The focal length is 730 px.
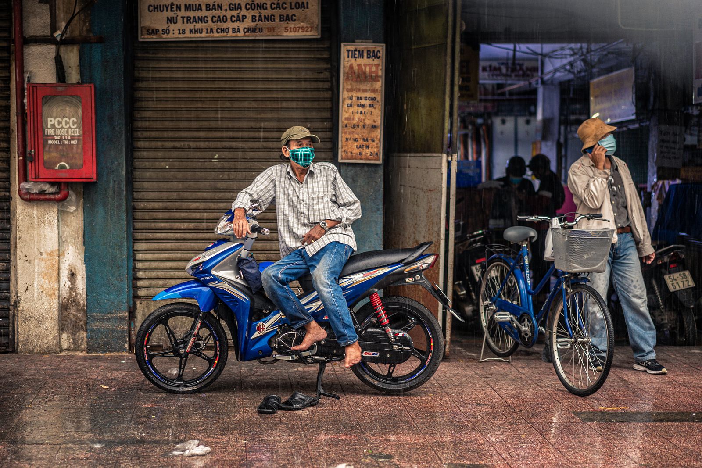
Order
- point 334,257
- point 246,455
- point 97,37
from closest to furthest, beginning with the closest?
point 246,455 < point 334,257 < point 97,37

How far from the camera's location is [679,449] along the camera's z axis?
4.32 meters

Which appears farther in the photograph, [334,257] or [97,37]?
[97,37]

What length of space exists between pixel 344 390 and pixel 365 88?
273 cm

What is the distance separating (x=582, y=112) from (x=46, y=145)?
14240 millimetres

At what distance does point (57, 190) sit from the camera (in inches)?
255

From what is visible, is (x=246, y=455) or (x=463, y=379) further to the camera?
(x=463, y=379)

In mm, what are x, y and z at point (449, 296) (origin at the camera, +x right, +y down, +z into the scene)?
(880, 559, 6566)

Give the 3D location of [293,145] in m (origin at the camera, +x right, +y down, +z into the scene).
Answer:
(-0.41, -0.63, 5.20)

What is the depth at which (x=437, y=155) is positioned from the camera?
21.3 ft

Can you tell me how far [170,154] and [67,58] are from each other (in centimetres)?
120

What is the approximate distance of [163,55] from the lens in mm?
6691

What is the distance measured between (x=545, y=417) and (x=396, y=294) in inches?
91.8

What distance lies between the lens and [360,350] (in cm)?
517

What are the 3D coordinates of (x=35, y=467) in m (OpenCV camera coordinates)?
(-1.68, 1.24, 3.89)

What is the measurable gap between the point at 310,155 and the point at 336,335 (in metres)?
1.28

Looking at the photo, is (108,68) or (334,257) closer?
(334,257)

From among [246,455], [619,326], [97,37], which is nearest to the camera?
[246,455]

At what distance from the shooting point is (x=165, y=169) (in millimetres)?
6742

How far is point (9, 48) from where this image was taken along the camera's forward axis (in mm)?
6469

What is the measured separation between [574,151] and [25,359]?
1506 centimetres

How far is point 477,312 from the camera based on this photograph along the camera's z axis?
7797mm

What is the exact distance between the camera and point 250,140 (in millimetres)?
6777
